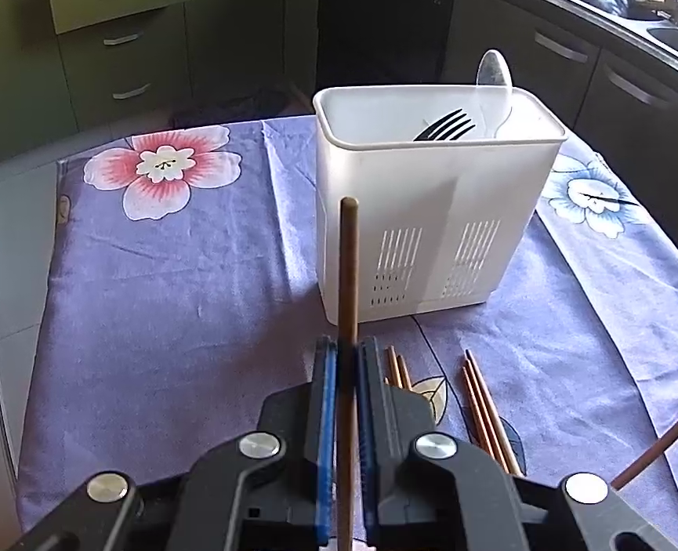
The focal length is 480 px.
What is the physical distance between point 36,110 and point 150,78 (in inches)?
17.60

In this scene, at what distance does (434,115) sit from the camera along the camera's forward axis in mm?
285

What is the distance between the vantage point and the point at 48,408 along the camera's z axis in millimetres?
280

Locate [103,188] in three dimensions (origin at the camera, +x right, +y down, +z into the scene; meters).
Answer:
(-0.234, -0.082, 0.433)

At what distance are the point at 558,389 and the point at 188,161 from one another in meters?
0.398

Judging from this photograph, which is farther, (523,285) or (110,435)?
(523,285)

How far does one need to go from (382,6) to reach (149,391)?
1.238 metres

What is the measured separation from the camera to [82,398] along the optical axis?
0.289 meters

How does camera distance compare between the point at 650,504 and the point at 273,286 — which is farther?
the point at 273,286

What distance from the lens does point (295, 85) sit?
1.850 m

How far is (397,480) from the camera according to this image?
7.6 centimetres

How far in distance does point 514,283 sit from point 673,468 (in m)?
0.204

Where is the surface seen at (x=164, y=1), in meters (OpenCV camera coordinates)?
(-0.569, -0.874, 1.303)

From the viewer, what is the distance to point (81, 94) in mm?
1464

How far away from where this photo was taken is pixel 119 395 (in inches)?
11.62

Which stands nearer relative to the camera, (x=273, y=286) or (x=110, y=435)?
(x=110, y=435)

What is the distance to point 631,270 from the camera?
40.3 cm

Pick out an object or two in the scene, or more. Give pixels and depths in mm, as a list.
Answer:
- black fork (446, 125): 271 mm
- pale spoon (493, 78): 280 mm
- brown chopstick (348, 270): 136 mm
- purple flowered tablecloth (191, 286): 361 mm
- white slotted utensil holder (426, 208): 268 mm
